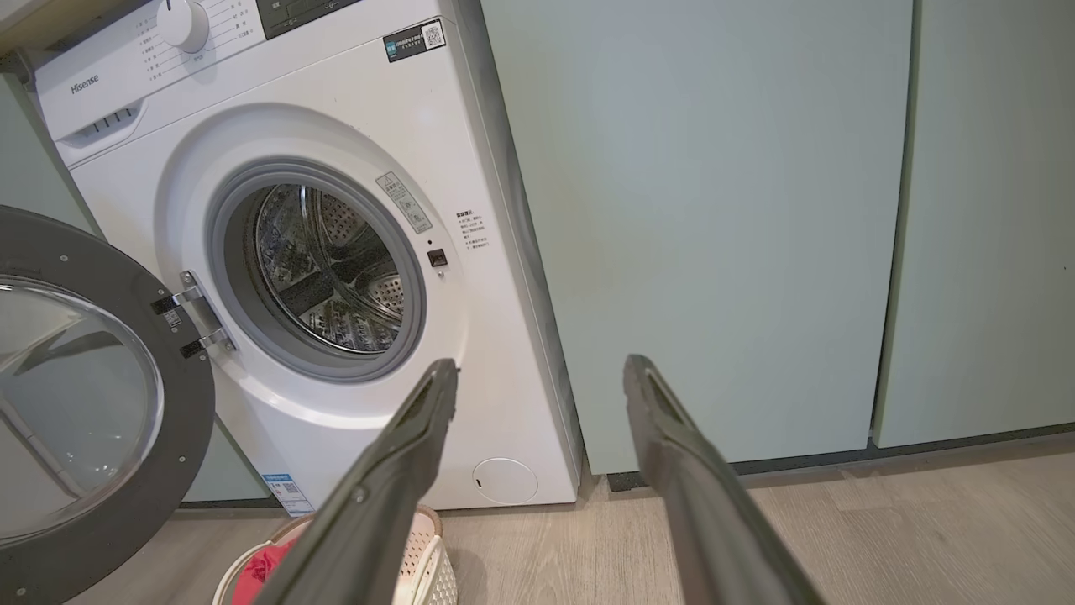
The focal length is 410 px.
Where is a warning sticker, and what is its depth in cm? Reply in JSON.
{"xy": [390, 183], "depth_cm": 51.3}
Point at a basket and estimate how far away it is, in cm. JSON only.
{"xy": [423, 585], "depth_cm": 49.3}
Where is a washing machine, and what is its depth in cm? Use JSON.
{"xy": [278, 128], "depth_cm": 49.8}
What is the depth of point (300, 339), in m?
0.691
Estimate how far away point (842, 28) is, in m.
0.394
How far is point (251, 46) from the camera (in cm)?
45.5
